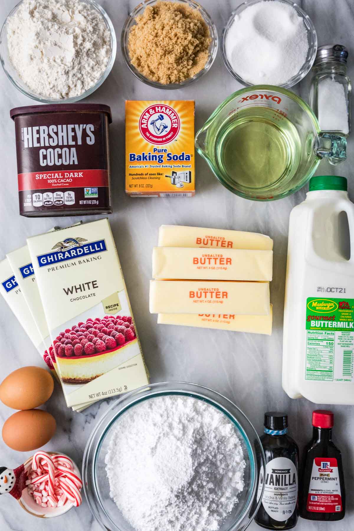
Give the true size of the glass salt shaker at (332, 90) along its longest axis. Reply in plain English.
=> The estimate for the length of the glass salt shaker at (332, 90) is 9.0 cm.
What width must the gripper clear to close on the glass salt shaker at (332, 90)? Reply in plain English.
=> The real-world width of the glass salt shaker at (332, 90) is close to 4.2 cm.
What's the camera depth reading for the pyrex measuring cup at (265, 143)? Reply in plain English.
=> The distance between the lens and the pyrex measuring cup at (265, 143) is 59.0 cm.
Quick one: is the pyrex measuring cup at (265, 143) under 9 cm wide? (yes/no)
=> No
